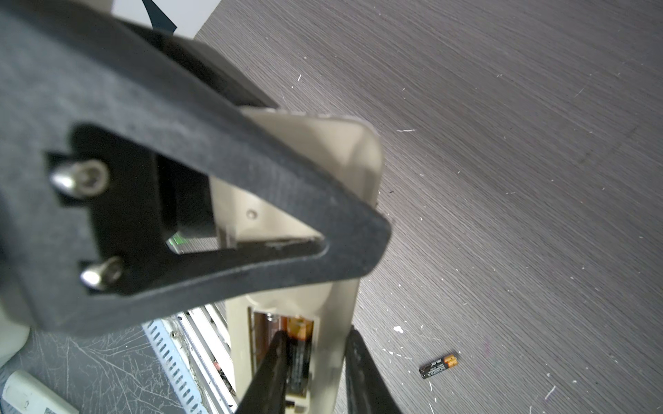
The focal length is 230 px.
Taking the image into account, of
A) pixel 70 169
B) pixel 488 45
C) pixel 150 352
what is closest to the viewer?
pixel 70 169

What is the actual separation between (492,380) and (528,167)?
0.749ft

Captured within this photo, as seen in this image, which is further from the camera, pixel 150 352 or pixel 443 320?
pixel 150 352

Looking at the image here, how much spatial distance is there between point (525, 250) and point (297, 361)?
297mm

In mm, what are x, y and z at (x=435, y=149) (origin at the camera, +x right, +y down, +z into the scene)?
(154, -73, 301)

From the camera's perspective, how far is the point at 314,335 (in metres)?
0.082

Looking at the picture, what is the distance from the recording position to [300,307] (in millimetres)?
73

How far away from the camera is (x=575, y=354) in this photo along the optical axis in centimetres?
23.8

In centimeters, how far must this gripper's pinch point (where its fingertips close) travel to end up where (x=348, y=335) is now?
1.7

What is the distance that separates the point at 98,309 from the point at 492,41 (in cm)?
43.0

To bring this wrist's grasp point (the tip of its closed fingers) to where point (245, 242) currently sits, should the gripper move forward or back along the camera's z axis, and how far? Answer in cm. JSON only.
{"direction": "back", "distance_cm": 3.0}

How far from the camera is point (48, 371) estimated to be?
447mm

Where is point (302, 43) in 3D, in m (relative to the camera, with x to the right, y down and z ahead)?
(-0.023, -0.254, 0.378)

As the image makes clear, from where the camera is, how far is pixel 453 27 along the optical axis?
1.026 feet

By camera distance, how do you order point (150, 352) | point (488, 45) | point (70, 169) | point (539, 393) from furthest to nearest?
point (150, 352) → point (488, 45) → point (539, 393) → point (70, 169)

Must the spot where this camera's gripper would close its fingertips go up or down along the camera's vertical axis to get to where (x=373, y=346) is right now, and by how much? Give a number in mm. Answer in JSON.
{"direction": "down", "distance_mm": 112}

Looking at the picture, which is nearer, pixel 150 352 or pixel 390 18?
pixel 390 18

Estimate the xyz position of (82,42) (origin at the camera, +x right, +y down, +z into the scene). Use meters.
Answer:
(-0.034, -0.023, 0.034)

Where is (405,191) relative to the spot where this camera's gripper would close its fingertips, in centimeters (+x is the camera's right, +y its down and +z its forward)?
(11.7, -7.2, 21.1)

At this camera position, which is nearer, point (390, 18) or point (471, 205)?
point (471, 205)

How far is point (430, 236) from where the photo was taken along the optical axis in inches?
11.43

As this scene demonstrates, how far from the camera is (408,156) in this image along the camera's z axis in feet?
1.015

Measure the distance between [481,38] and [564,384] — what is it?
1.257ft

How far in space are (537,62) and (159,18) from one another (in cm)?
62.9

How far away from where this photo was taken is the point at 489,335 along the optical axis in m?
0.261

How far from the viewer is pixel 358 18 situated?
35.4 cm

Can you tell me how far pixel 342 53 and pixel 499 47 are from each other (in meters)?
0.204
